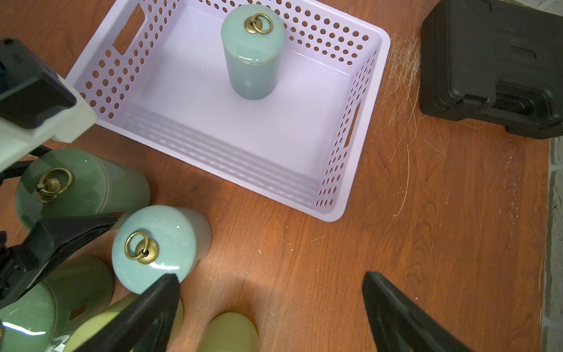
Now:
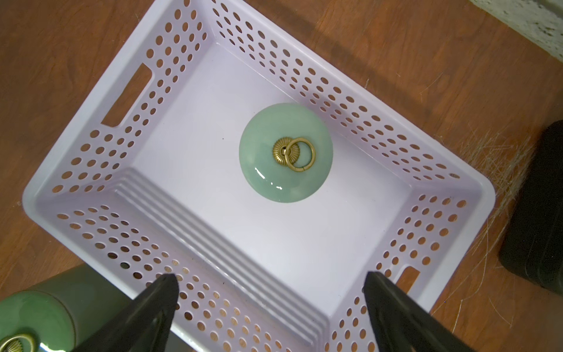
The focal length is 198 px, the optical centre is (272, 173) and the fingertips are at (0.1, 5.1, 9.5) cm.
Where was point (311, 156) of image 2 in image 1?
[270, 24]
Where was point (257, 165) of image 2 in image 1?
[237, 37]
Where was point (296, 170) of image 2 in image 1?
[263, 32]
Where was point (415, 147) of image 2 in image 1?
[337, 26]
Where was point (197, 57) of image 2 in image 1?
[175, 15]
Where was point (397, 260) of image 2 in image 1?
[347, 120]
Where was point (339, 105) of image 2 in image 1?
[283, 17]
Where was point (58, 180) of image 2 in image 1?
[83, 87]
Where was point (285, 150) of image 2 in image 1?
[252, 23]
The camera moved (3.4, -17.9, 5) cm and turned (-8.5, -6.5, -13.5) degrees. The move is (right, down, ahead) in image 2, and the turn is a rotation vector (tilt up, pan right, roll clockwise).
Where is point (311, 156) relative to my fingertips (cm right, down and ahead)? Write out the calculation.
Match in image 1: (270, 24)
Lens distortion: small, but non-square pixels can throw off triangulation
Estimated depth ≈ 15.6 cm
Right of the camera = (x − centre x) × depth / focal length = (311 − 272) × 15.6 / 198 = 3.1 cm
Down from the camera = (y − centre y) × depth / focal length = (156 − 173) × 15.6 / 198 = -1.3 cm
From the fingertips = (right, down, depth) − fingertips = (3.1, -1.3, 15.6) − (0.1, 5.1, 9.5) = (3.0, -6.4, 6.1) cm
Between the fingers? no
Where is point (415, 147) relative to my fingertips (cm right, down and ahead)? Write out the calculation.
Match in image 1: (337, 26)
Lens distortion: small, but non-square pixels can throw off triangulation
Estimated depth ≈ 18.4 cm
Right of the camera ≈ 13.4 cm
Down from the camera ≈ -2.2 cm
From the fingertips = (right, down, depth) − fingertips = (13.4, -2.2, 18.4) − (0.1, 5.1, 9.5) = (13.3, -7.3, 8.9) cm
Between the fingers? no
